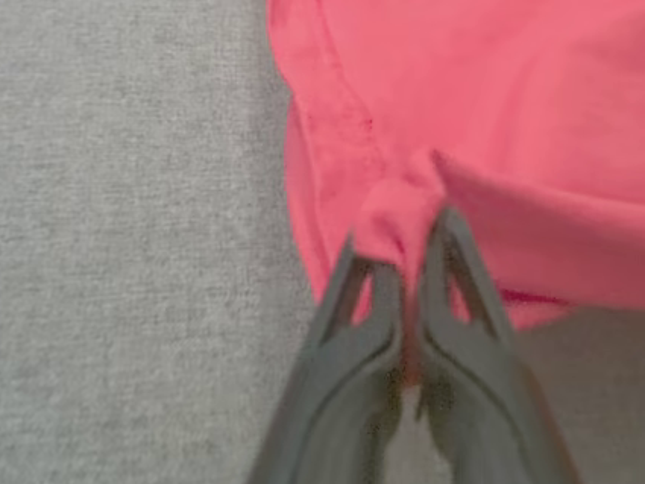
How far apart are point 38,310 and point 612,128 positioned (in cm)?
15.4

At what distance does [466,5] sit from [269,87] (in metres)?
0.069

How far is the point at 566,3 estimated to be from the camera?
23.5 centimetres

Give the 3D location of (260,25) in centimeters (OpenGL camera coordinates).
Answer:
(-2.0, 7.1, -24.1)

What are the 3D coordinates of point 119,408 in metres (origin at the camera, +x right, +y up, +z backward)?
(-0.043, -0.036, -0.170)

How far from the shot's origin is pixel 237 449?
0.167 metres

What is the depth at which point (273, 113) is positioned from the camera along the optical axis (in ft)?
0.718

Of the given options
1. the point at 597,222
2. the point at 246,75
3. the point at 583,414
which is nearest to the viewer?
the point at 597,222

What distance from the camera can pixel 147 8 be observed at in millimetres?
242

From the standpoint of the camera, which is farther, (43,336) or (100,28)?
(100,28)

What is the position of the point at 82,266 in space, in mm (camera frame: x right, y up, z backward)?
(-57, -5, -187)

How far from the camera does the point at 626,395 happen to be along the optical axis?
0.179 metres

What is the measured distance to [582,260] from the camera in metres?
0.128

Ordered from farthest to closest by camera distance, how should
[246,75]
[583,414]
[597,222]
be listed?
[246,75], [583,414], [597,222]

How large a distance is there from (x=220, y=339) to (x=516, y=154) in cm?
8.5

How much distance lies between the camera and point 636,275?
0.130 metres

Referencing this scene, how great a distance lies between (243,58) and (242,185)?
0.050m

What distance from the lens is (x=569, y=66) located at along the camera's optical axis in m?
0.210

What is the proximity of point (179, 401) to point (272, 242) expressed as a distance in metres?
0.045

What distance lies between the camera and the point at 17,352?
0.175 m
